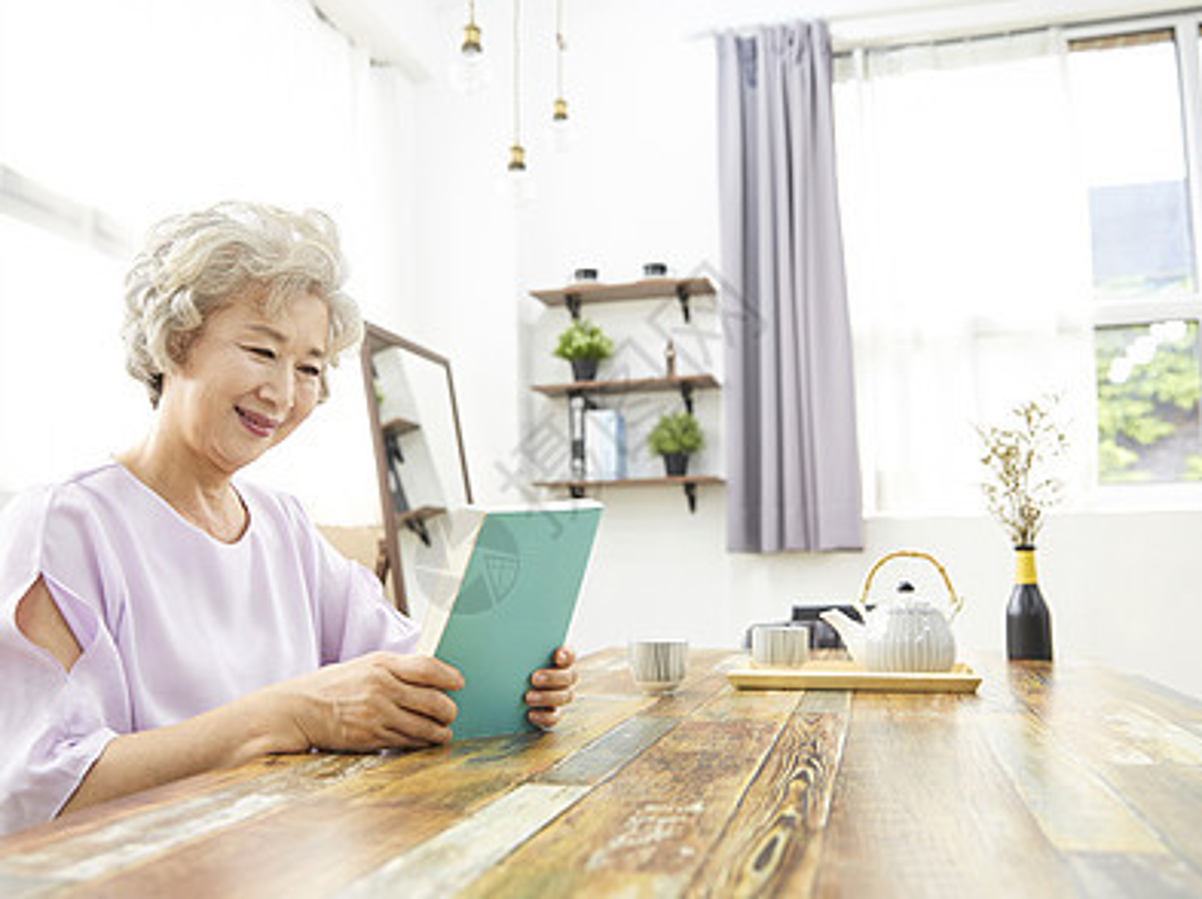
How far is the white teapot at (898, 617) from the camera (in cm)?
162.5
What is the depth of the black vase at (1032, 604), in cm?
213.5
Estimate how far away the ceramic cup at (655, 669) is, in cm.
152.3
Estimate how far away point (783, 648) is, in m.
1.669
